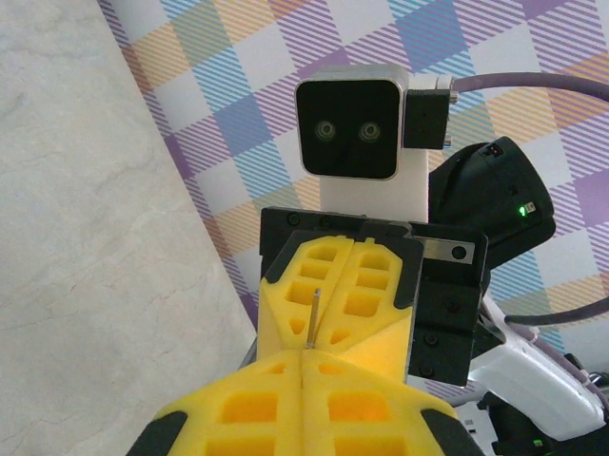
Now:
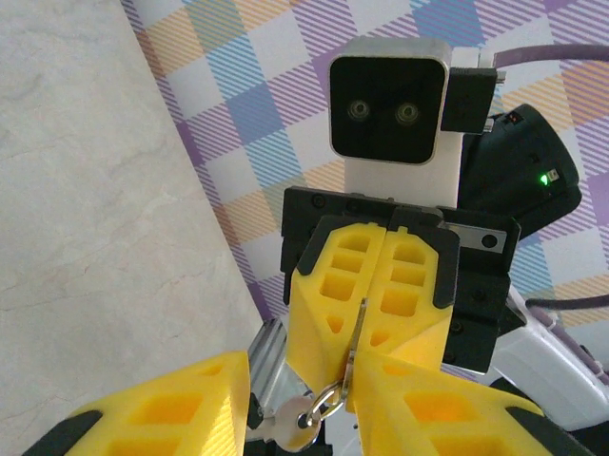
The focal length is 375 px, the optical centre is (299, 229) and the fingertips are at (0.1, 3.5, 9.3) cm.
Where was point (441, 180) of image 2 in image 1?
[411, 197]
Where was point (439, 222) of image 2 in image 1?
[405, 233]
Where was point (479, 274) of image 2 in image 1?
[450, 284]
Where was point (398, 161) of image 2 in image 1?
[365, 177]
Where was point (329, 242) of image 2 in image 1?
[298, 253]
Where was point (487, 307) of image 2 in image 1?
[461, 317]
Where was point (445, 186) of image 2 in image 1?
[416, 202]
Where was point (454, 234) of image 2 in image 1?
[418, 242]
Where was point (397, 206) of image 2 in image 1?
[366, 220]
